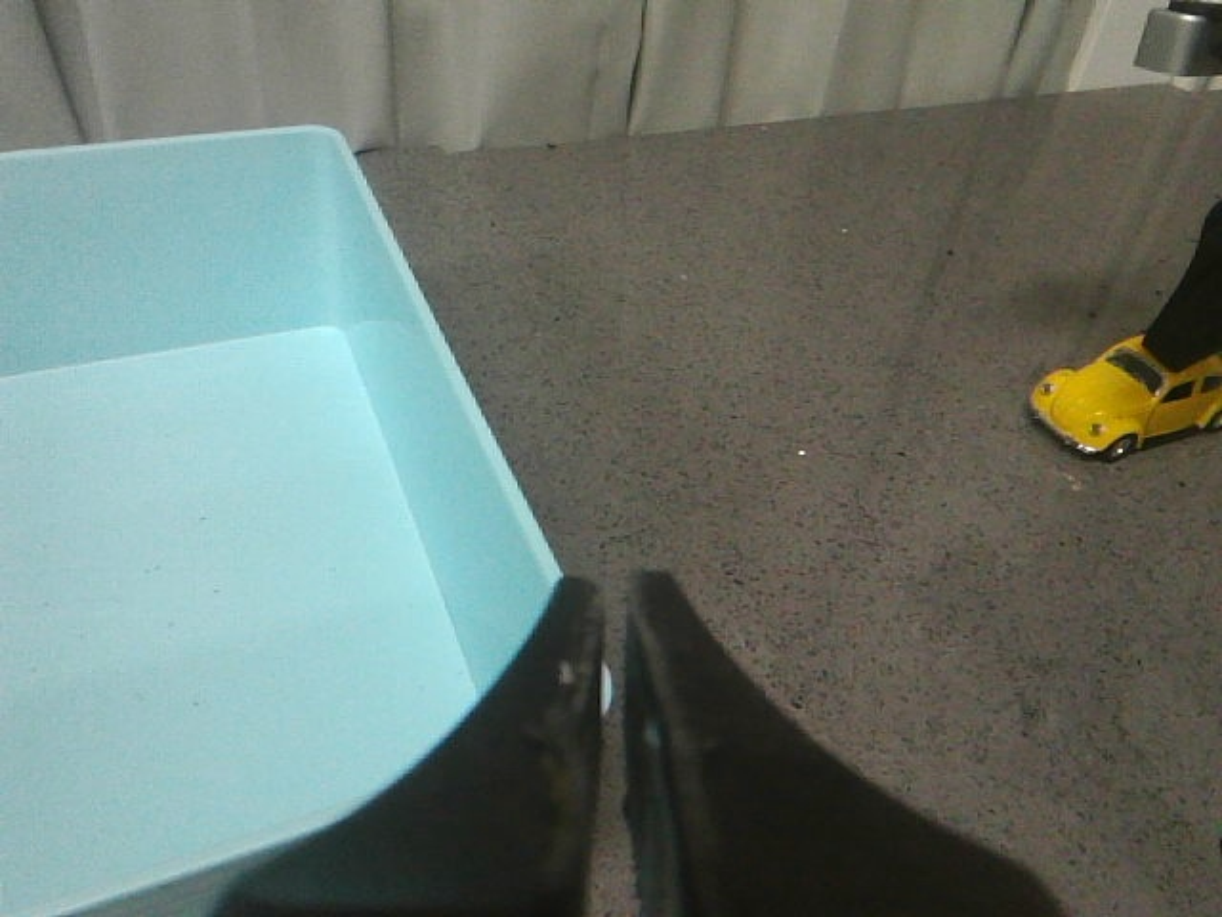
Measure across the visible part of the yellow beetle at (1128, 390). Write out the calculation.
True size ≈ 4.9 cm
Edges: (1115, 346), (1145, 443)
Size in pixels = √((1145 − 1115)² + (443 − 346)²) = 102 px
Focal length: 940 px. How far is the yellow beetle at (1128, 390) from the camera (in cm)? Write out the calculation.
Depth = focal length × true size ÷ size in pixels = 940 × 4.9 ÷ 102 = 45.2 cm
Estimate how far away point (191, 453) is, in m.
0.395
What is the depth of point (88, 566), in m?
0.349
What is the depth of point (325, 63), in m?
0.590
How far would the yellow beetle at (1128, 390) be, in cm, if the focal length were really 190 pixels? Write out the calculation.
Depth = focal length × true size ÷ size in pixels = 190 × 4.9 ÷ 102 = 9.1 cm
